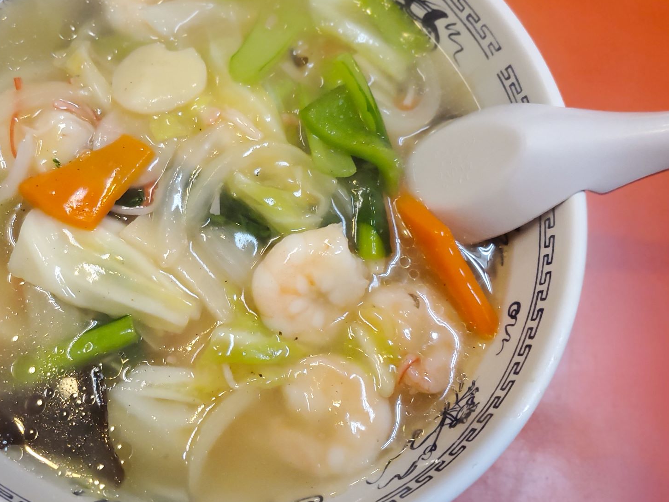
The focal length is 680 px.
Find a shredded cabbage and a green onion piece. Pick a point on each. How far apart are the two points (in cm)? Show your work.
Shredded cabbage: at (98, 271), depth ≈ 19.3 cm
Green onion piece: at (77, 350), depth ≈ 19.2 cm
Offset in the image plane ≈ 2.3 cm
Depth offset = 19.3 − 19.2 = 0.1 cm
Distance = √(offset in the image plane² + depth offset²) = √(2.3² + 0.1²) = 2.3 cm
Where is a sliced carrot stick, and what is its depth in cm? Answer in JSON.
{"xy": [447, 264], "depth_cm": 20.0}
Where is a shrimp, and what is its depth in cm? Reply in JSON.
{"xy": [308, 283], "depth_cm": 19.2}
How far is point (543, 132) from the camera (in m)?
0.17
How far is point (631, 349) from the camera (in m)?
0.24
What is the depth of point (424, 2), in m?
0.22
